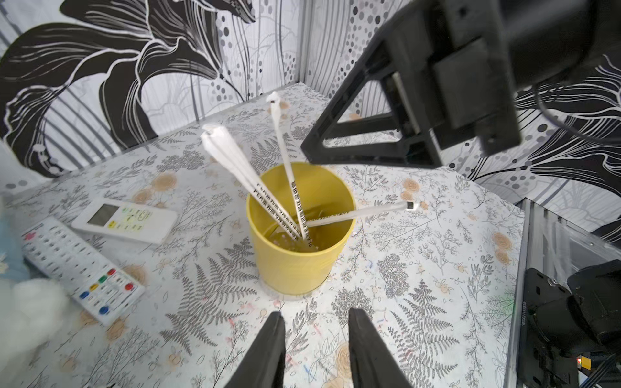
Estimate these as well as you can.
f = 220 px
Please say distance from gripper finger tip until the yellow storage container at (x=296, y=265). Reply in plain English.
From the end effector fingertips to the yellow storage container at (x=296, y=265) it is 4.6 in.
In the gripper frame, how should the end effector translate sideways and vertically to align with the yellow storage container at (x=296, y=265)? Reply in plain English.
In the gripper's own frame, pointing the fingers straight at the yellow storage container at (x=296, y=265) calls for a shift of 0.7 in to the left and 2.5 in down.
